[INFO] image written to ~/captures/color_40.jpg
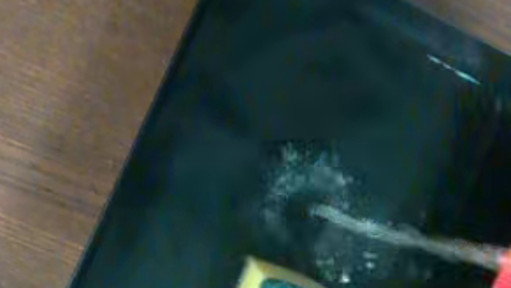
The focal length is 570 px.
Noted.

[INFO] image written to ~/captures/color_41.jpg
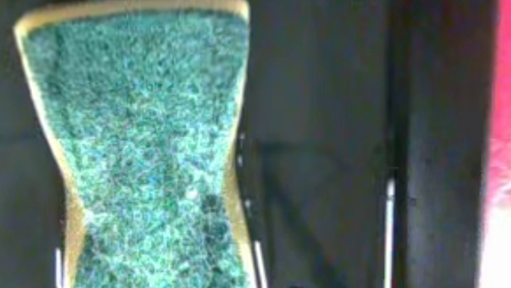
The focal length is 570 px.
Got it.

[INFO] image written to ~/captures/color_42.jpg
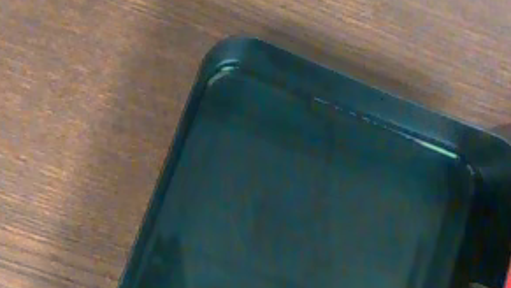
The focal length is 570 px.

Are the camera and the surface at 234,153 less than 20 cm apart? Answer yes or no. no
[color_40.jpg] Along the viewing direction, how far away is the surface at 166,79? 26.3 cm
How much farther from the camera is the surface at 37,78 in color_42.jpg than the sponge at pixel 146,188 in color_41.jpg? 17.9 cm
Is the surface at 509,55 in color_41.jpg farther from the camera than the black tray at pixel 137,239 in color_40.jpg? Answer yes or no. no
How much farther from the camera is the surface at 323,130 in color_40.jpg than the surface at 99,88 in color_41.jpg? 17.9 cm
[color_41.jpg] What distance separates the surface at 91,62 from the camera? 12.3 cm
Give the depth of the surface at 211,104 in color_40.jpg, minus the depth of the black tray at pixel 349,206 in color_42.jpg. -5.8 cm
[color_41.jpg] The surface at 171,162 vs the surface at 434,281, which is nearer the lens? the surface at 171,162
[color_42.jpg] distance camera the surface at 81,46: 32.3 cm
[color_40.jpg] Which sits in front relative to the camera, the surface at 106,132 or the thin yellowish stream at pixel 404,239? the surface at 106,132
